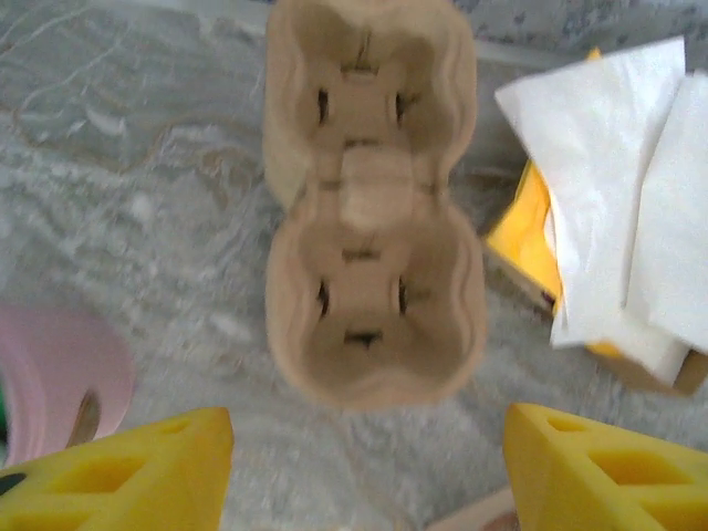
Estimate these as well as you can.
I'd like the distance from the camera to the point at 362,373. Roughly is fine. 21 centimetres
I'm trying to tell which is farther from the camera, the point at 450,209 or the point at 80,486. the point at 450,209
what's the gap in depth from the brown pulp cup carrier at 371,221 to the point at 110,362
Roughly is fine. 5 centimetres
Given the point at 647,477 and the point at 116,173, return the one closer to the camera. the point at 647,477
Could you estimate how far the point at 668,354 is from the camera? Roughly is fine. 37 centimetres
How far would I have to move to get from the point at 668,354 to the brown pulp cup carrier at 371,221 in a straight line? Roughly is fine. 32 centimetres
